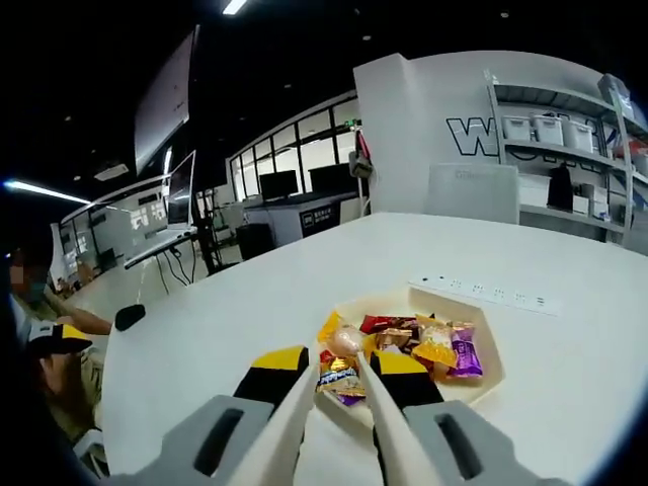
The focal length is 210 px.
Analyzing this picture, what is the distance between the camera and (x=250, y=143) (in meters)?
4.58

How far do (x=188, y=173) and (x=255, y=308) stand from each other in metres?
0.50

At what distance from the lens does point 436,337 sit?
0.19 metres

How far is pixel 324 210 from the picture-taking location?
232.7 cm

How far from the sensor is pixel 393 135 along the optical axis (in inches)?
85.99

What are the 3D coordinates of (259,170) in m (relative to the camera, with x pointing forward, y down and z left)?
(4.824, -2.102, 1.947)

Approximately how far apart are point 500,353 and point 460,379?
4.9 centimetres

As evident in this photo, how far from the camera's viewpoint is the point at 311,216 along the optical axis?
87.72 inches

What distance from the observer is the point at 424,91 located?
1.84 meters

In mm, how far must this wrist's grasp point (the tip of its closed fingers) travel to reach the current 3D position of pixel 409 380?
60

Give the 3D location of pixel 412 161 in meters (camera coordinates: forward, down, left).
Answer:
(2.197, -1.073, -0.872)

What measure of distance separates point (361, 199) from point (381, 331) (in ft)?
8.14

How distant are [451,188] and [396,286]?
0.73 metres

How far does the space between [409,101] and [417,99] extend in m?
0.10

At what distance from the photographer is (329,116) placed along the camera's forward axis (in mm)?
3305

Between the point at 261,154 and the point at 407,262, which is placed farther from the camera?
the point at 261,154

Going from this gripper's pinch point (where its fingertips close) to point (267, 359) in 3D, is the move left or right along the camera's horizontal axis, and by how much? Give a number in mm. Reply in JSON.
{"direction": "left", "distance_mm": 43}

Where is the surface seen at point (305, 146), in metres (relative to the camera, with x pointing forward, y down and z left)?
(3.861, -2.165, 0.640)

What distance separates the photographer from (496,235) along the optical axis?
1.821ft

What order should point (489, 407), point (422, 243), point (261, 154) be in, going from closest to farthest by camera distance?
point (489, 407) < point (422, 243) < point (261, 154)

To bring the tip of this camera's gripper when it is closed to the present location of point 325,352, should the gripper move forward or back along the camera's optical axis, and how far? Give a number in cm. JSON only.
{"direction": "forward", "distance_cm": 8.5}

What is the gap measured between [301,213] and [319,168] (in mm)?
1770

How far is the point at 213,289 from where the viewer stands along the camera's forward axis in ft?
1.46

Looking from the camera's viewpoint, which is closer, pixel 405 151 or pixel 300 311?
pixel 300 311

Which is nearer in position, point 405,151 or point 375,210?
point 405,151

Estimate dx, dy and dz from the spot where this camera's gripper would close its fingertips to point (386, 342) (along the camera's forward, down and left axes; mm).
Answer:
(84, 40, -41)

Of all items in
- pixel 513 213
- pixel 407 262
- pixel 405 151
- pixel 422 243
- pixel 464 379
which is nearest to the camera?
pixel 464 379
